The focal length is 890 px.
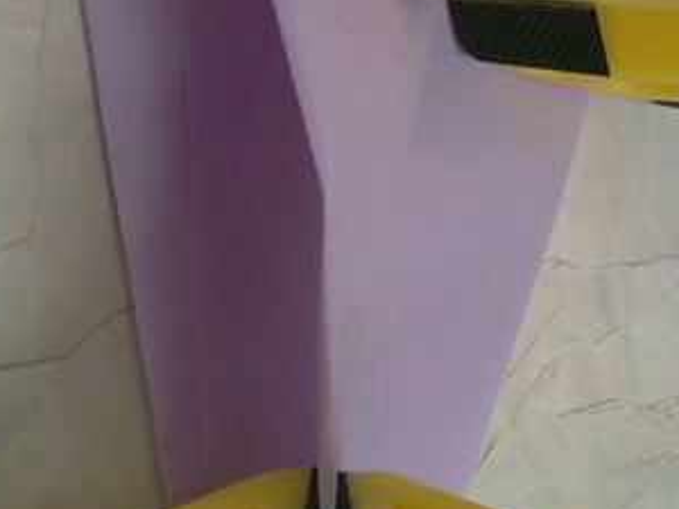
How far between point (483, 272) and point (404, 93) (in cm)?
2.9

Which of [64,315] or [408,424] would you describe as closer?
[64,315]

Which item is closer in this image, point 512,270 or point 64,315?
point 64,315

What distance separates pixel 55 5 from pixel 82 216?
0.02 meters

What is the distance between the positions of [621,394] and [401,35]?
0.07 metres

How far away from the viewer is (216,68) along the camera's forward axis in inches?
4.04

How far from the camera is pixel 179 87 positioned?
9.9 centimetres

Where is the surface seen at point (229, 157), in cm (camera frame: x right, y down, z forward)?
(-1.3, -1.1, 10.3)

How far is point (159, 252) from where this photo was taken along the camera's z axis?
0.10 metres

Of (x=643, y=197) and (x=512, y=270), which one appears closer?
(x=512, y=270)

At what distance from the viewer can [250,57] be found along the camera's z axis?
0.348 ft

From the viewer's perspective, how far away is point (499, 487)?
0.430 feet

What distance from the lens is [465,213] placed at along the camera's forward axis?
132 millimetres

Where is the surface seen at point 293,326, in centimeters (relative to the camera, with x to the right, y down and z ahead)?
(-0.6, 0.9, 10.9)

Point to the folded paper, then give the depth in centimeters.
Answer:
(379,157), 12.2 centimeters

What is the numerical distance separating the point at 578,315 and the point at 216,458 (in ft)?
0.24

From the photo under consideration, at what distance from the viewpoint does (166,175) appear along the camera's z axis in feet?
0.32

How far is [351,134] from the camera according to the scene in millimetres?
119
